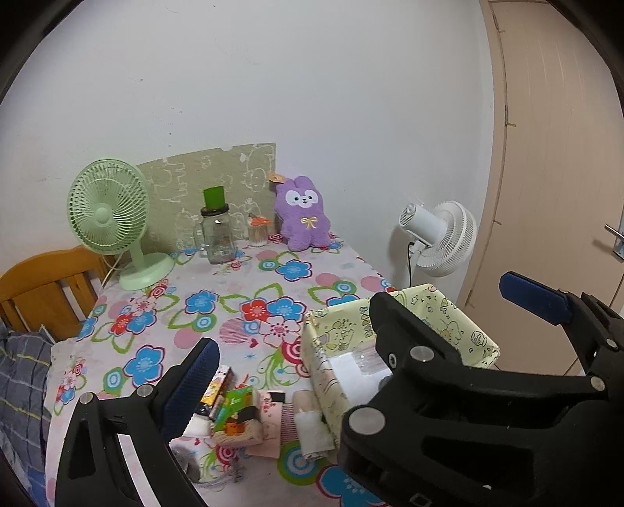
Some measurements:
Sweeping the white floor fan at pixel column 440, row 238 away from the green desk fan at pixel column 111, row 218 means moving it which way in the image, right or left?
Right
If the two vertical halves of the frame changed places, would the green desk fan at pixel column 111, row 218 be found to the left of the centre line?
No
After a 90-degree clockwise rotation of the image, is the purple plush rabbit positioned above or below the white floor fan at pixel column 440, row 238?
Above
